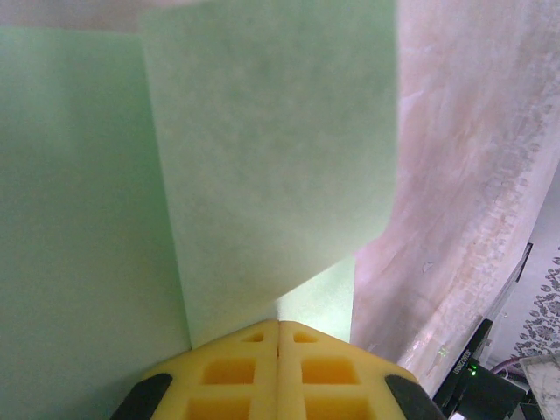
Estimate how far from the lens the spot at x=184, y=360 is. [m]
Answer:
Roughly 0.069 metres from the viewpoint.
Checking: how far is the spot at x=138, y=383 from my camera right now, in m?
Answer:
Looks like 0.061 metres.
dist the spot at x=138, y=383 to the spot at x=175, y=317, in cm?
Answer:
Around 1.3 centimetres.
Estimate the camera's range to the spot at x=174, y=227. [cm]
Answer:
I'd say 5.9 centimetres.
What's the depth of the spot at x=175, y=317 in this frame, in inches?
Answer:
Around 2.7 inches.
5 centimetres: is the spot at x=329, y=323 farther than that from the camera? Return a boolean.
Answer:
true
